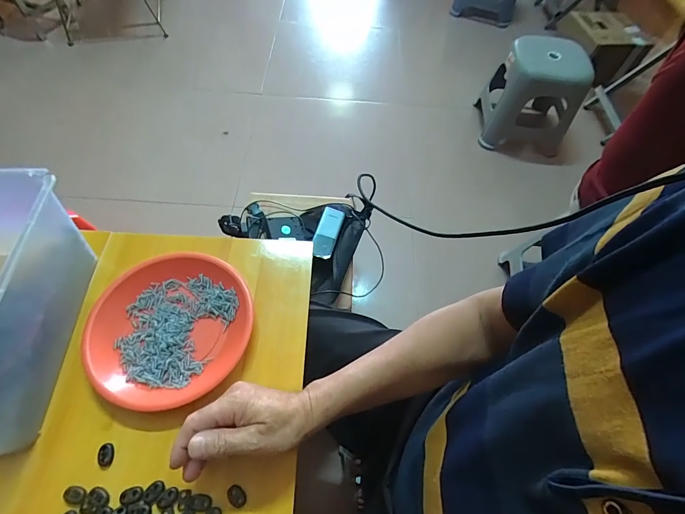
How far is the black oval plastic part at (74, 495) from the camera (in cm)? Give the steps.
Edges: (62, 495), (86, 495)
Actual size ~ 2.4 cm
Apparent size = 86 - 62 = 24 px
Focal length ~ 350 px
Depth = focal length * actual size / apparent size = 350 * 2.4 / 24 = 35.0 cm
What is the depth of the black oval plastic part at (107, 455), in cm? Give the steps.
Edges: (105, 443), (105, 468)
Actual size ~ 2.7 cm
Apparent size = 468 - 443 = 25 px
Depth = focal length * actual size / apparent size = 350 * 2.7 / 25 = 37.8 cm
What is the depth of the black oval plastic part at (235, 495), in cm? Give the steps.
Edges: (236, 484), (236, 508)
Actual size ~ 2.5 cm
Apparent size = 508 - 484 = 24 px
Depth = focal length * actual size / apparent size = 350 * 2.5 / 24 = 36.5 cm
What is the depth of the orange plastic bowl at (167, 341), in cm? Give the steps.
Edges: (83, 333), (252, 331)
Actual size ~ 20.9 cm
Apparent size = sqrt((252 - 83)**2 + (333 - 331)**2) = 169 px
Depth = focal length * actual size / apparent size = 350 * 20.9 / 169 = 43.3 cm
